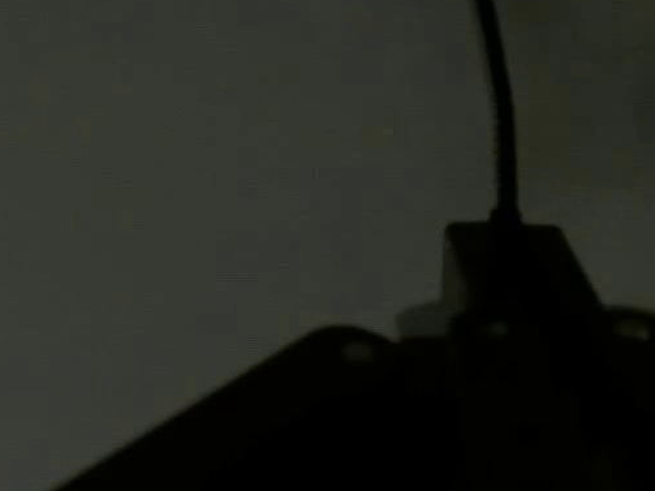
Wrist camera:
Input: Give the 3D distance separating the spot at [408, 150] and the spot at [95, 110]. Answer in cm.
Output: It comes to 5.8 centimeters.
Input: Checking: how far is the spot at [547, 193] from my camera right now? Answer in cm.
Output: Looks like 18.4 centimeters.
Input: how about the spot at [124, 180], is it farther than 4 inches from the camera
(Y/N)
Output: Y
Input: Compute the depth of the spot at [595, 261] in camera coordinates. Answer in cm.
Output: I'd estimate 19.5 centimeters.
